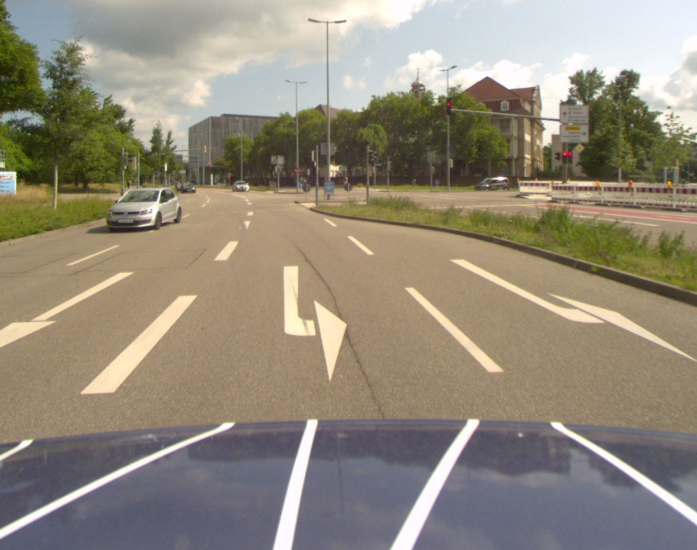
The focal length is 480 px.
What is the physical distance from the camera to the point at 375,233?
14.2 metres

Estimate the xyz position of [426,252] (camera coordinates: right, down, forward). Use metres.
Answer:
(1.70, -0.57, 10.89)

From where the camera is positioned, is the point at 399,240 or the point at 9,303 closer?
the point at 9,303

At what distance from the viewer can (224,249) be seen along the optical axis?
38.8 ft

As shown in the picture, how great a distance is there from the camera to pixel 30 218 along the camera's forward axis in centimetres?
1400

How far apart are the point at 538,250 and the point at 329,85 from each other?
24.1 m

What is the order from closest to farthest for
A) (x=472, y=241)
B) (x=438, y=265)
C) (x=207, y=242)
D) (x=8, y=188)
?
(x=438, y=265), (x=472, y=241), (x=207, y=242), (x=8, y=188)

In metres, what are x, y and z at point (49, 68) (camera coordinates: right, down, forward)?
(-10.73, -7.27, 15.21)

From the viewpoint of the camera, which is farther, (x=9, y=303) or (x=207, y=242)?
(x=207, y=242)

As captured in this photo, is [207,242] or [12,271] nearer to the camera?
[12,271]

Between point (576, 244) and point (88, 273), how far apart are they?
9.96 metres

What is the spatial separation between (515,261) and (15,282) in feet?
30.3

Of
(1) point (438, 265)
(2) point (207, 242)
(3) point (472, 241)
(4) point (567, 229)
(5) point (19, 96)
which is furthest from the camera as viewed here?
(5) point (19, 96)

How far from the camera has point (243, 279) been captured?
27.2ft

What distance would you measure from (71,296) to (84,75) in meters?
12.7

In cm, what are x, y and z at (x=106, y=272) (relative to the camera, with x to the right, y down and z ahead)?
(-476, -6, 915)

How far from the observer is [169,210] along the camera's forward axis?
16.4 metres

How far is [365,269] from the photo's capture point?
354 inches

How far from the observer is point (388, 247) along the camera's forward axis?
1145 centimetres

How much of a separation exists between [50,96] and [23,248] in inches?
247

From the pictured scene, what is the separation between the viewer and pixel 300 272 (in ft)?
28.8

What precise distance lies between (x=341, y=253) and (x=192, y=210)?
18.0m

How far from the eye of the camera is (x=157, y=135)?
33.8 m
